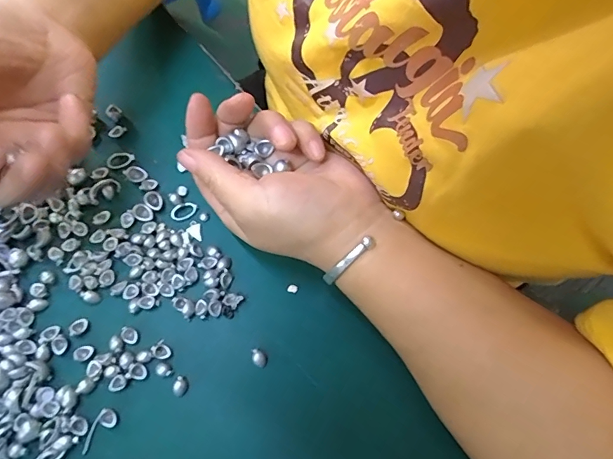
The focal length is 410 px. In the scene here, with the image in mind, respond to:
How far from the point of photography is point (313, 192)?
208 millimetres

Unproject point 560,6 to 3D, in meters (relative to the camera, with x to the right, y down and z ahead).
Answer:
(0.083, -0.073, 0.136)

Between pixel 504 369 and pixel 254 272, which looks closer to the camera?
pixel 504 369

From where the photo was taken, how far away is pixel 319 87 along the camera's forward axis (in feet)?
0.768

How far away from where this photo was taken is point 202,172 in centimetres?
22.2

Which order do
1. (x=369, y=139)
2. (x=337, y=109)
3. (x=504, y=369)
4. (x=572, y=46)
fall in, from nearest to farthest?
(x=572, y=46) → (x=504, y=369) → (x=369, y=139) → (x=337, y=109)

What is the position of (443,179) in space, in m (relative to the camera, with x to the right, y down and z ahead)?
(0.059, -0.021, 0.179)

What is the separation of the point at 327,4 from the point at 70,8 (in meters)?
0.142

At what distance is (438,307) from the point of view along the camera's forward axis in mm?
202

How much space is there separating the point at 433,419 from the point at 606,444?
0.071 meters

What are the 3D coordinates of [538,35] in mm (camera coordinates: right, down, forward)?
(80, -67, 143)

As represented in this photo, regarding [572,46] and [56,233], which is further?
[56,233]

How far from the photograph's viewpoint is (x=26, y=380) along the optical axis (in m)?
0.223

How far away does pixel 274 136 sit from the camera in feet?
0.747

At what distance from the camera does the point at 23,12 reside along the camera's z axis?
20.7 centimetres

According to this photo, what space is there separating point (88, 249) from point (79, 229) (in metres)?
0.015

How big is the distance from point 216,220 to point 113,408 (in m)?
0.120

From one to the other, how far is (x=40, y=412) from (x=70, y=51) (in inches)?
7.67

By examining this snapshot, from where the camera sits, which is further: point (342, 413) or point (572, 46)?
point (342, 413)

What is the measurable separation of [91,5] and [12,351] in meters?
0.201

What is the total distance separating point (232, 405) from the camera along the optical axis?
22.7 cm

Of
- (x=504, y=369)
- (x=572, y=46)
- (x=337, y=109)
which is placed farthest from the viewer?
(x=337, y=109)

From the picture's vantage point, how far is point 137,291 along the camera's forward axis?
244 mm
